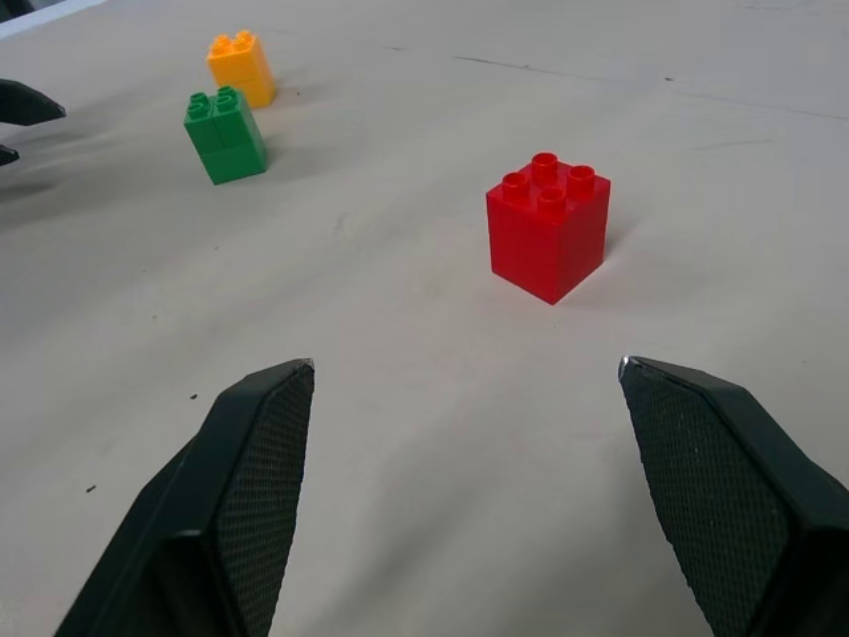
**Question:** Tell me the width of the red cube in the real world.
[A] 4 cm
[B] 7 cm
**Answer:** A

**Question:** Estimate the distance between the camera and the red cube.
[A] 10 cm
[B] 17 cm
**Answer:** B

